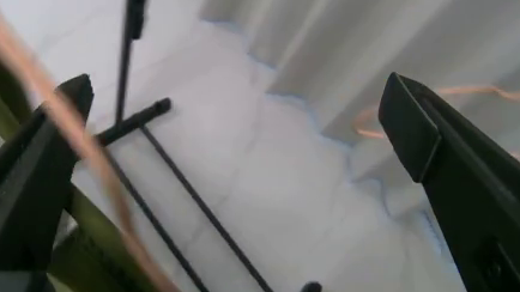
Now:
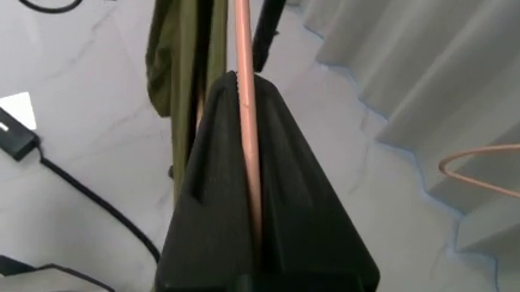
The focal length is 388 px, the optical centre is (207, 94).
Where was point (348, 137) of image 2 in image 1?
[241, 93]
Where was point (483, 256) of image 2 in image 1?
[373, 181]
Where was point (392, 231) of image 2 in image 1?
[294, 177]
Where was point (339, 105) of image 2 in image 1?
[229, 62]
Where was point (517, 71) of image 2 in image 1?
[385, 8]
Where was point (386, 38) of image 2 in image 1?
out of view
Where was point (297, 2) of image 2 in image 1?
out of view
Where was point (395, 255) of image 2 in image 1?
[300, 199]
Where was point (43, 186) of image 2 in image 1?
out of view
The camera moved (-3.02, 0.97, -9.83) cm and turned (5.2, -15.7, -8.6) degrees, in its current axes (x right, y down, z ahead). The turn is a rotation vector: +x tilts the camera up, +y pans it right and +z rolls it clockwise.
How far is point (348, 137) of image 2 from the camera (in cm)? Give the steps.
Same point in image 1: (241, 93)
Lens distortion: small
Corrected for the turn = (241, 93) rotated by (-5.2, 15.7, 8.6) degrees = (351, 143)
Disparity in y = 143 − 137 = 6 px, too small to triangulate
Depth ≈ 138.4 cm
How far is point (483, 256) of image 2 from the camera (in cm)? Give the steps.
Same point in image 1: (373, 181)
Lens distortion: too large to triangulate
Depth ≈ 115.6 cm
